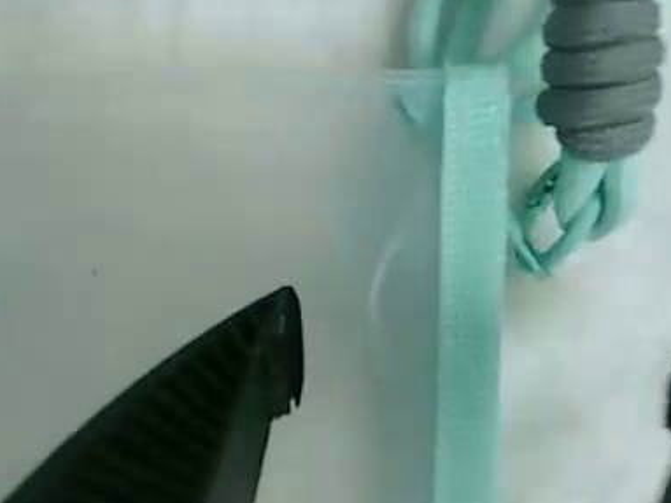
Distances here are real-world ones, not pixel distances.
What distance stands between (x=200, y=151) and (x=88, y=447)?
7.9 centimetres

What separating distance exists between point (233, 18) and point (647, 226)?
9.4cm

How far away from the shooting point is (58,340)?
16.6cm

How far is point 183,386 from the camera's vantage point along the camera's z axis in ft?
0.366

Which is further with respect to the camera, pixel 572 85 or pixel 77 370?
pixel 77 370

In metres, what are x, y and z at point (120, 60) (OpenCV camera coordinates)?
(-0.045, -0.040, 0.165)

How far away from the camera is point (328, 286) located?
16.0 cm

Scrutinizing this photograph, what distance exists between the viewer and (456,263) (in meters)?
0.133

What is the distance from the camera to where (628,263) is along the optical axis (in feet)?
0.508

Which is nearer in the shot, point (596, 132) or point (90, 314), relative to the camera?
point (596, 132)

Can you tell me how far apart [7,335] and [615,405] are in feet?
0.406

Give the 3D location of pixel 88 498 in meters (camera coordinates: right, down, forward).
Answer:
(-0.028, 0.027, 0.091)

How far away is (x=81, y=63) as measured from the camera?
0.543ft

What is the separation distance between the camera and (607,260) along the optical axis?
155mm

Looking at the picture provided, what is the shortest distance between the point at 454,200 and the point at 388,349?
4.1 cm

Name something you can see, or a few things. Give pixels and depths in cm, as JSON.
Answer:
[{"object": "pouch", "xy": [470, 198], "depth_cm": 13.2}]

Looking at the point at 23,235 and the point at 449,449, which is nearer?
the point at 449,449

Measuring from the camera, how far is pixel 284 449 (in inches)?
6.37
